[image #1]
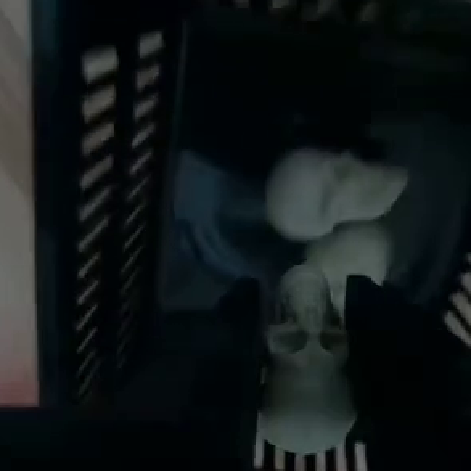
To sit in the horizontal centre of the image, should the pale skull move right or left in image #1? Left.
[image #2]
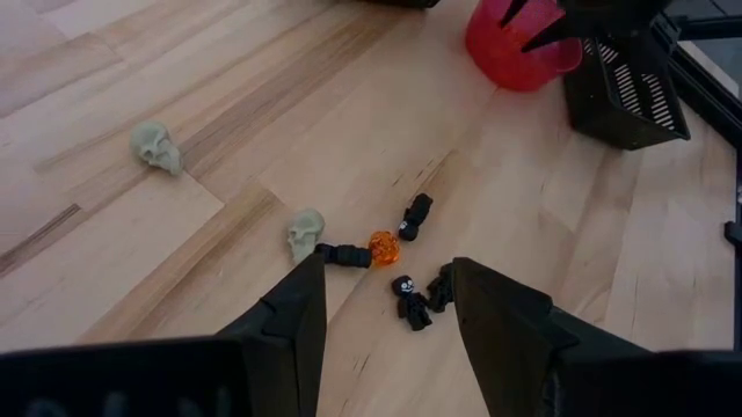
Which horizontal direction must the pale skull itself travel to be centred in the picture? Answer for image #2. Right.
